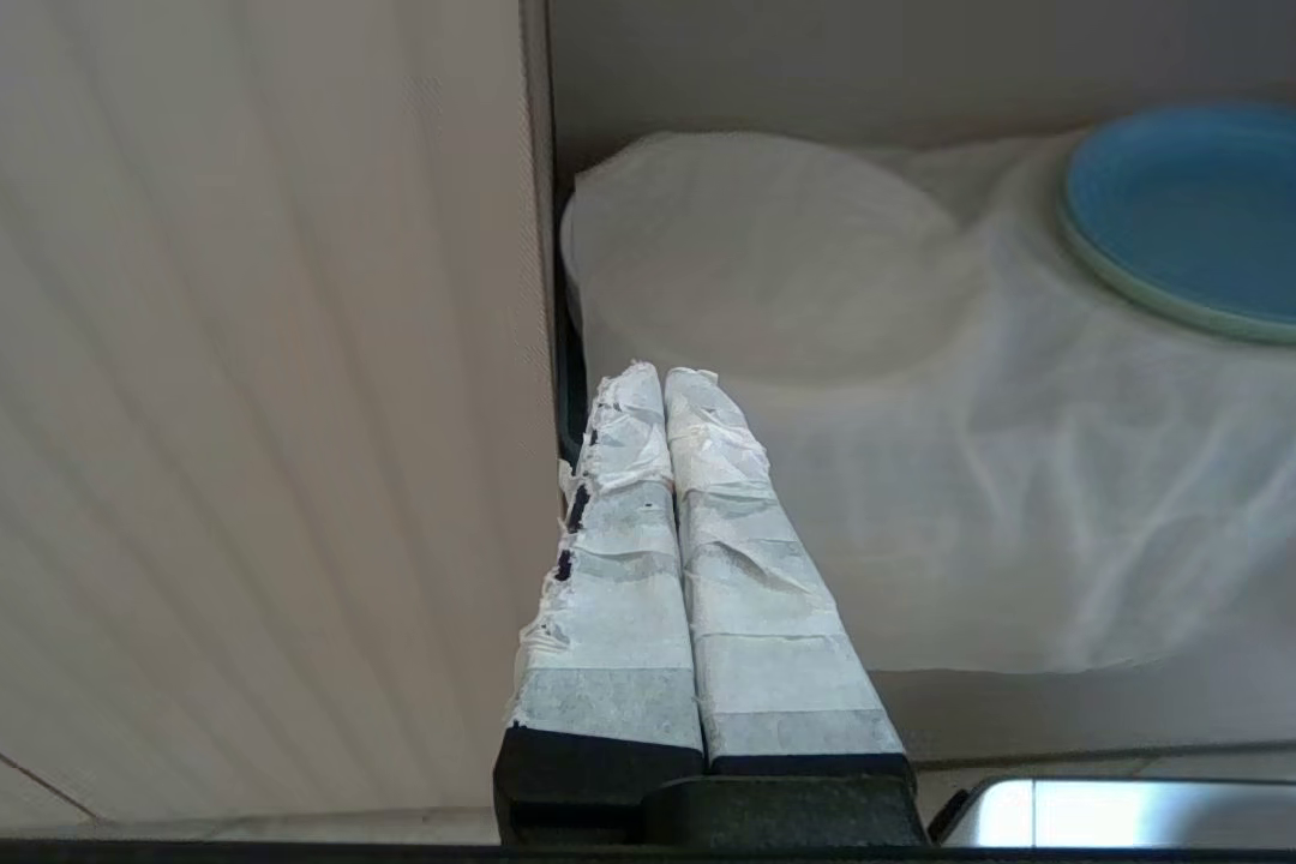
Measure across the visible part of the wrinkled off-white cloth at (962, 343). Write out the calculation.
Actual size ≈ 37.4 cm
Endpoints: (961, 668), (963, 146)
Size in pixels = √((963 - 961)² + (668 - 146)²) = 522 px
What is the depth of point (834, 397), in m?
0.39
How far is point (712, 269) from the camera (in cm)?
45.8
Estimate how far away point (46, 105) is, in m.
0.22
